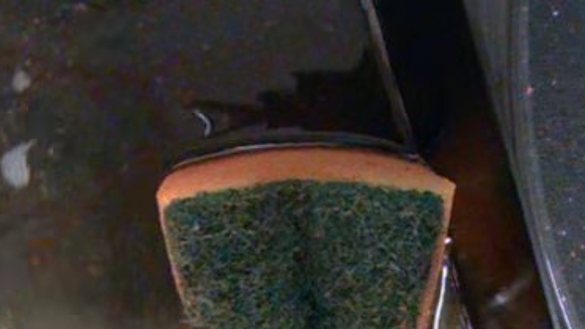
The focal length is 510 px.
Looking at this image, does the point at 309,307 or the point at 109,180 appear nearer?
the point at 309,307

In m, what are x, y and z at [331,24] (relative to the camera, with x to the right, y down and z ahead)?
(0.008, -0.028, 0.105)

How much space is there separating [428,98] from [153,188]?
0.199 ft

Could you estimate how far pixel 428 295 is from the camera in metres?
0.09

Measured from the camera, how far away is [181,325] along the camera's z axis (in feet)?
0.37

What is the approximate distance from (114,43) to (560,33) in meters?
0.09

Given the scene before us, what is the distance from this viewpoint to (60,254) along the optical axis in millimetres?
113

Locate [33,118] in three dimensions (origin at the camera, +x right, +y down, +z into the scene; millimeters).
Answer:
(-53, -9, 111)

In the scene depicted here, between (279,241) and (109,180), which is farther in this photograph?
(109,180)

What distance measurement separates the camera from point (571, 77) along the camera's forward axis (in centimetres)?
10.3

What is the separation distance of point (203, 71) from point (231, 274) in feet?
0.14

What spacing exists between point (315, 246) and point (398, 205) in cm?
1.6

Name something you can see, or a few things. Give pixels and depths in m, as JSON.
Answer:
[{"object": "green-and-orange sponge", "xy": [298, 304], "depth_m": 0.090}]

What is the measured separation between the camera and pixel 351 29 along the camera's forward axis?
105 millimetres

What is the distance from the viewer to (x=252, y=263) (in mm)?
88

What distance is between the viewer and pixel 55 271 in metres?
0.11

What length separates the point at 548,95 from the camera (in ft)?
0.34
